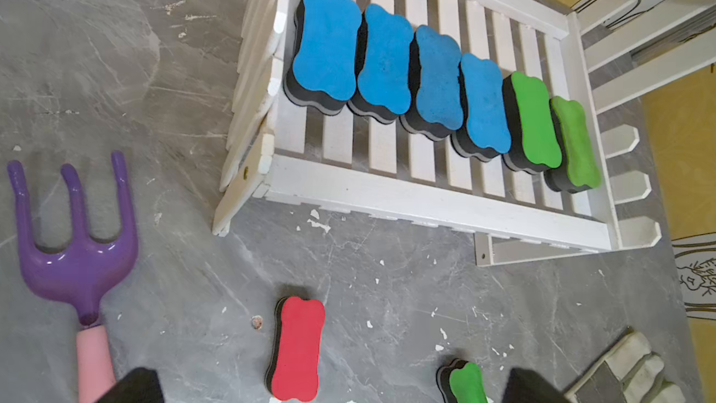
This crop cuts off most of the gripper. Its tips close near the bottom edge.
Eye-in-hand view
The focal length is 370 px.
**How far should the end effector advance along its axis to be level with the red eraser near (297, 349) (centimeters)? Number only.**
14.0

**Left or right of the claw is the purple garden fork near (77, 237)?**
left

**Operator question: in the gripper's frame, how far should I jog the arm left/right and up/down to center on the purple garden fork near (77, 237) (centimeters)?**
left by 18.1 / down by 6.6

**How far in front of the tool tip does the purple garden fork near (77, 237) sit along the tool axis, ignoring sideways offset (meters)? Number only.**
0.158

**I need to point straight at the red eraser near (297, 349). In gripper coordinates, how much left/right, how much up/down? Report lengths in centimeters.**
left by 2.3 / down by 15.3

